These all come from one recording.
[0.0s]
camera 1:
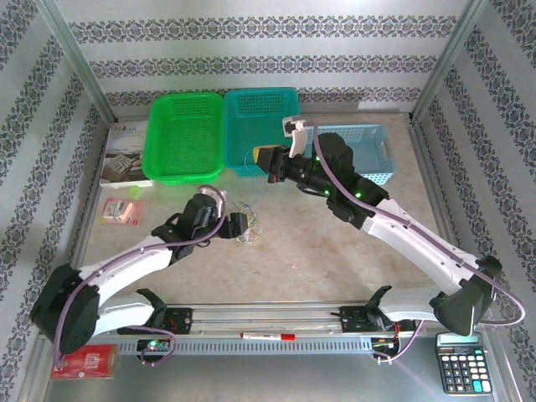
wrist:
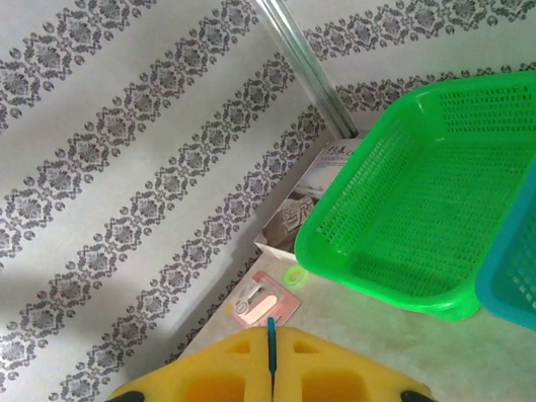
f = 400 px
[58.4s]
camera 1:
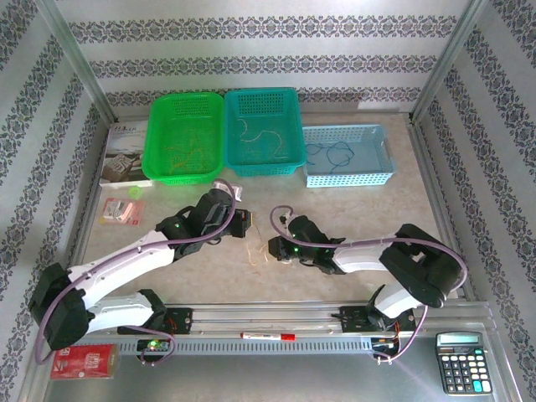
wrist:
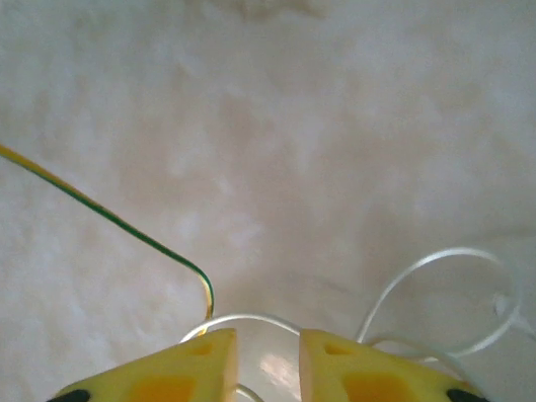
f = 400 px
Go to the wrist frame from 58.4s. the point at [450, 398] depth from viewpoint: 0.062 meters
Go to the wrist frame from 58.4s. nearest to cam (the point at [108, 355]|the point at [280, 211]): The point at [280, 211]
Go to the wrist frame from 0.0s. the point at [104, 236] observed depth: 0.657 meters
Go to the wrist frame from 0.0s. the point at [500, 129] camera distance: 0.591 meters
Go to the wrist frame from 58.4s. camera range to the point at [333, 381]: 0.068 meters
